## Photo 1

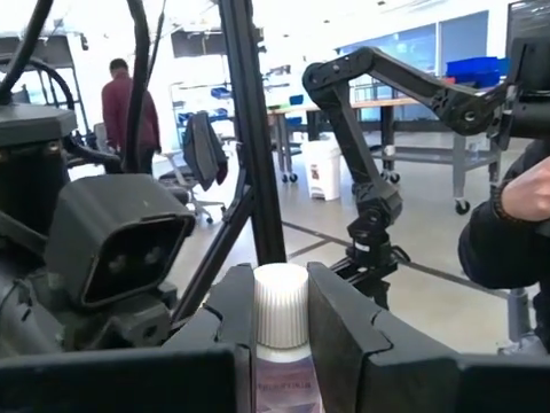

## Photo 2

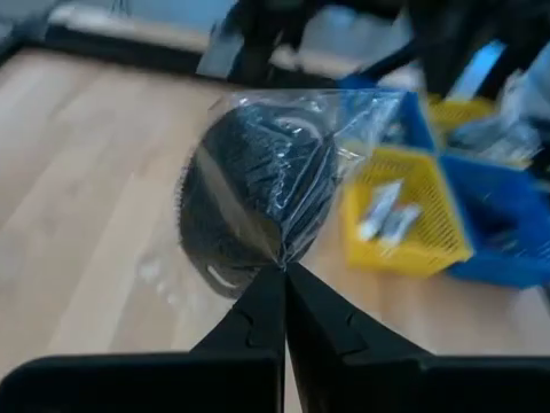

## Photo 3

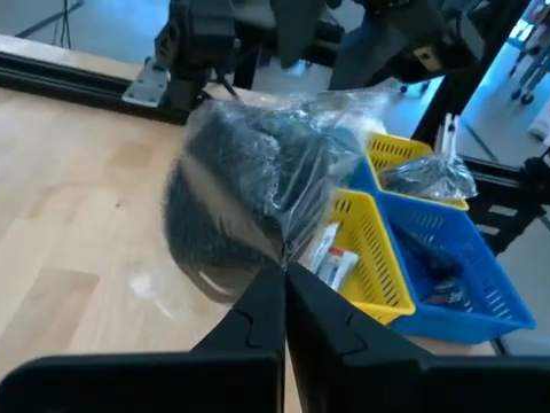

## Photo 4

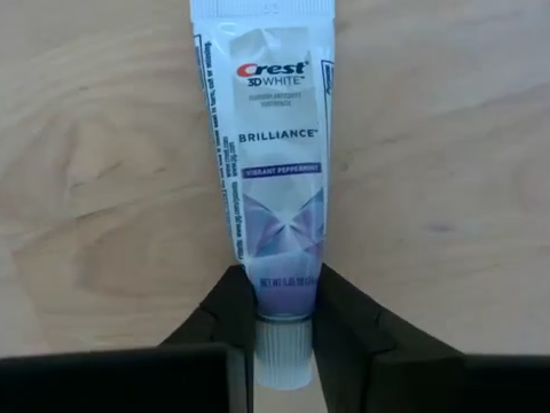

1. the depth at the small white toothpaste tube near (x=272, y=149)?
7.9 centimetres
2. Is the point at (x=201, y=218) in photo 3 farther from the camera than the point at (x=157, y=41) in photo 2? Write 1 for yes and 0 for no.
0
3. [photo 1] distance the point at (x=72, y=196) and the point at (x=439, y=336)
193.9 centimetres
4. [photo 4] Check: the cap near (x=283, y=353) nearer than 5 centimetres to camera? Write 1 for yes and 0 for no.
0
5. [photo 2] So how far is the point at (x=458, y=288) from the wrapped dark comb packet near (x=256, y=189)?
35.4 centimetres
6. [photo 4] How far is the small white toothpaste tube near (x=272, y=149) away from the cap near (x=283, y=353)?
4.9 centimetres
